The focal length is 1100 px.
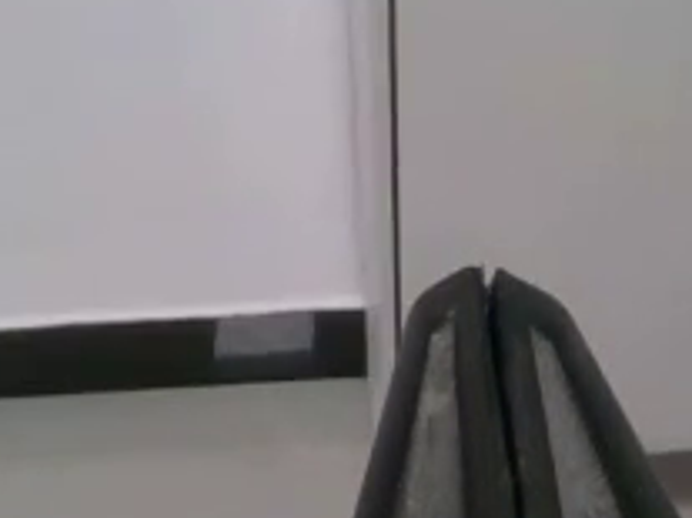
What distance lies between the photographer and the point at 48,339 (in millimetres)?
825

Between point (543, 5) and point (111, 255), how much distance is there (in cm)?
42.8

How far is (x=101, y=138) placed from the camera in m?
0.760

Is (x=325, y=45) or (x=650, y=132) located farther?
(x=325, y=45)

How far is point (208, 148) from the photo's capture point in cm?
76.9

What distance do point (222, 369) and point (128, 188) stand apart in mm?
163

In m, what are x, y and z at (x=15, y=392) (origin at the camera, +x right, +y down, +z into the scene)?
(-0.259, 0.105, 0.847)

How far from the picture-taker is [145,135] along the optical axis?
76.0 centimetres

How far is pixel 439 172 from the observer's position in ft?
1.709

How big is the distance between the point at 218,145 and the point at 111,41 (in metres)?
0.098

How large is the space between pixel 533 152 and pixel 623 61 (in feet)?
0.190

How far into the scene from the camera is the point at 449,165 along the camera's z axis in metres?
0.519

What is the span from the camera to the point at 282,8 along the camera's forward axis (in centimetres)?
72.1

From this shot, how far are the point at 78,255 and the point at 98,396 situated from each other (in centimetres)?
11.5

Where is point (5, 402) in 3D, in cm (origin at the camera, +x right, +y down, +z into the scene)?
(-26.4, 11.1, 83.8)

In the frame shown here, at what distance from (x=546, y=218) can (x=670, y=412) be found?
6.35 inches

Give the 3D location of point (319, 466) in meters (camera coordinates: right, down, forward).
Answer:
(-0.022, 0.152, 0.788)

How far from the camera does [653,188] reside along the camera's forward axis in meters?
0.536

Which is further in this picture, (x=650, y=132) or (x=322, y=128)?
(x=322, y=128)

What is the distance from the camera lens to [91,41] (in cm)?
72.7
